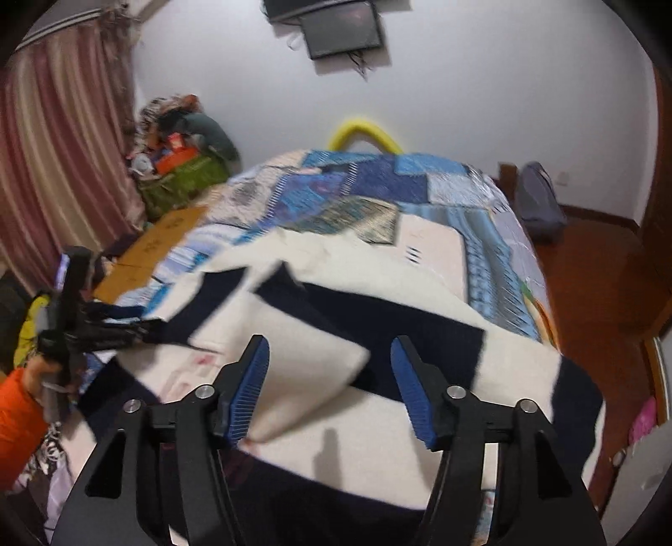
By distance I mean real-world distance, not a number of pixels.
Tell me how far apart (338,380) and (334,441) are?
0.052 m

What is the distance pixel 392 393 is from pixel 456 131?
144.1 centimetres

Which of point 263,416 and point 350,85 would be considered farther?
point 350,85

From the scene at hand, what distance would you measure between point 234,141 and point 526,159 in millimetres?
1879

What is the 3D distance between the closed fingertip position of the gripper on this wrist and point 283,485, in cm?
11.2

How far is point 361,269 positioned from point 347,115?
1328 millimetres

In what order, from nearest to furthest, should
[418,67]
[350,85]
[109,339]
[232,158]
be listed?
[109,339] < [418,67] < [350,85] < [232,158]

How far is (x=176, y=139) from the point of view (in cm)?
128.1

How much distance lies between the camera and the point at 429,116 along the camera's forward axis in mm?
1117

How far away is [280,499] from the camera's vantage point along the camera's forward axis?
12.6 cm

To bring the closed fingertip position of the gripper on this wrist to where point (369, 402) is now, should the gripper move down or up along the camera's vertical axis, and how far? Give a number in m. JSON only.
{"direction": "down", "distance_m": 0.069}

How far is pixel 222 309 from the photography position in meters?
0.301

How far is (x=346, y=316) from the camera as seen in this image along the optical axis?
10.22 inches

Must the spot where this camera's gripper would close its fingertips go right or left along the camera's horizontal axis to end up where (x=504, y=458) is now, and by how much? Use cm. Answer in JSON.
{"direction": "right", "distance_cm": 5.6}

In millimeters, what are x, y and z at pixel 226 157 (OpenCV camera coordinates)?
(-712, -849, 1579)

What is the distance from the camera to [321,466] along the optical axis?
0.153 metres

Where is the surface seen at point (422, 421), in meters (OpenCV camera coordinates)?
(0.031, 0.047, 0.073)

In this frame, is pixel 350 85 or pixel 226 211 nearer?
pixel 226 211

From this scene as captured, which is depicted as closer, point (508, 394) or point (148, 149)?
point (508, 394)

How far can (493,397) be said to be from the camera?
16.4 centimetres

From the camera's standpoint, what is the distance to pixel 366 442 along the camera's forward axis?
171 millimetres

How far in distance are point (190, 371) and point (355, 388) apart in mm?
169

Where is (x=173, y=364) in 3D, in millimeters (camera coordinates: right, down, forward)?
(-171, 95, 239)

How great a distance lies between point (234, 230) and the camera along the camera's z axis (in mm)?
655

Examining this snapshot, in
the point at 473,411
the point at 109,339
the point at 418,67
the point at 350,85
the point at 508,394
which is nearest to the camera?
the point at 473,411

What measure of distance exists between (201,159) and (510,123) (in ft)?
6.294

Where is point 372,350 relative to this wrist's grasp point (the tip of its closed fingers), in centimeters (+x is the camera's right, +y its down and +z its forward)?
(4.0, 3.0, 10.2)
